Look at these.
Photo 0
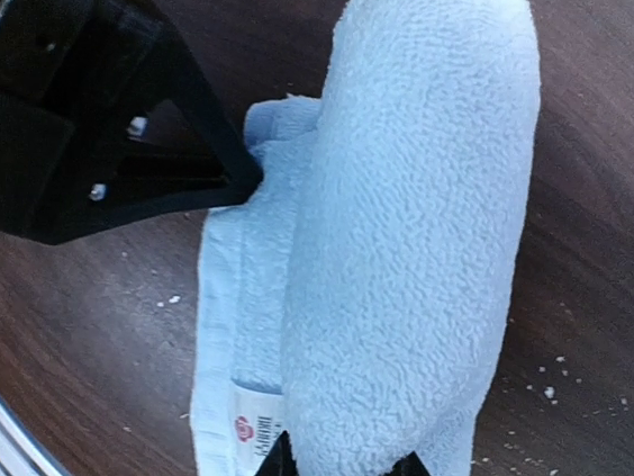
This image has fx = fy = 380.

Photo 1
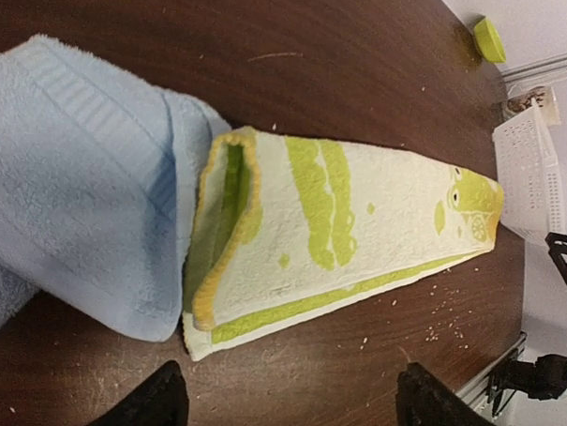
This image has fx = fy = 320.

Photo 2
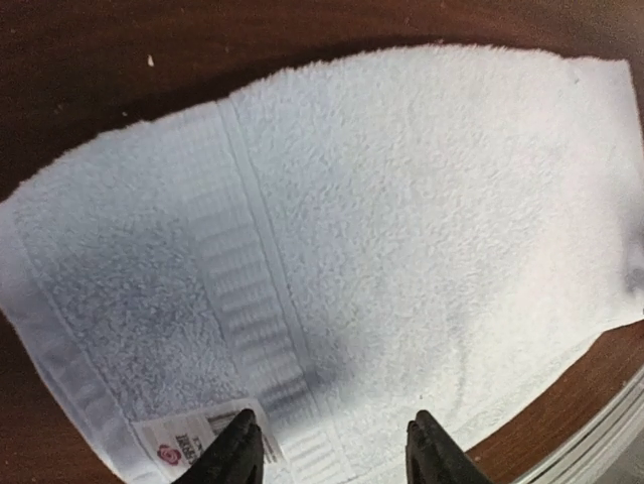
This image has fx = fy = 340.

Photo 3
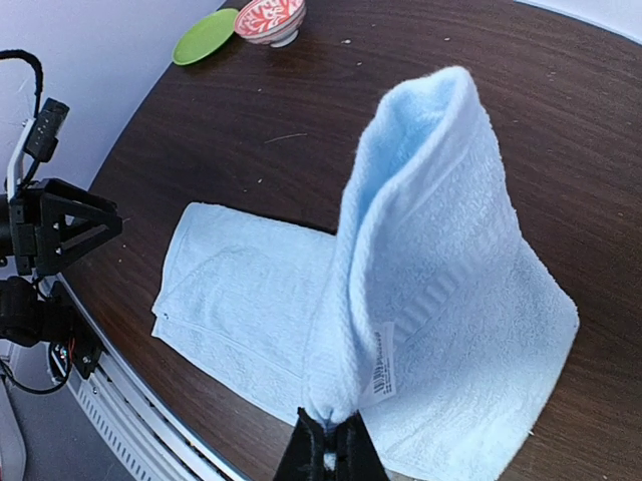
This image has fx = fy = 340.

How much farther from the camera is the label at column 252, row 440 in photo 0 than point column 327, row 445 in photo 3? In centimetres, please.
5
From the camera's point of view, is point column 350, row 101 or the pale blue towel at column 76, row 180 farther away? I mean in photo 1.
point column 350, row 101
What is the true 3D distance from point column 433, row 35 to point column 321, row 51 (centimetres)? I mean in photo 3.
16
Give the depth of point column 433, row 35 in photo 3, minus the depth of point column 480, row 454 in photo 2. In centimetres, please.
21
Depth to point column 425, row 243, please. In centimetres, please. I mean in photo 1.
31
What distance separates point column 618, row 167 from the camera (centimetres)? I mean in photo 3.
26
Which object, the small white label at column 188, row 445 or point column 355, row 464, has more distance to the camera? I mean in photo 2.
point column 355, row 464
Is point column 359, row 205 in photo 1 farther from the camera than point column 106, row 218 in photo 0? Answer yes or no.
yes
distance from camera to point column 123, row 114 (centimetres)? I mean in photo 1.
12
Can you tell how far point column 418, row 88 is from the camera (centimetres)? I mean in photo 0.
7
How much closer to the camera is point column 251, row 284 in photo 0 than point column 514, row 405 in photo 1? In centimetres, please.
46
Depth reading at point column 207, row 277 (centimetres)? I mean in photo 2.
11
